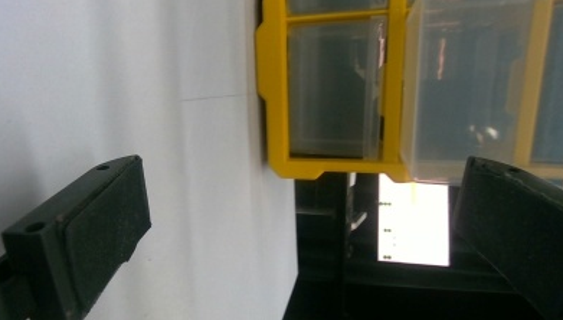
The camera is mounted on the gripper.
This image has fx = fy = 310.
Measure how much further back the organiser at pixel (x=330, y=94) is relative to the point at (x=45, y=137).

roughly 183 millimetres

Measure how much further back the point at (x=206, y=252) is relative to the point at (x=520, y=234).

roughly 116 millimetres

Measure how much further back the point at (x=396, y=310) is relative to the point at (x=460, y=110).

roughly 978 millimetres

Quick sanity check: the pulled-out drawer at pixel (x=465, y=80) more than 100 millimetres out from the camera? (Y/N)

Y

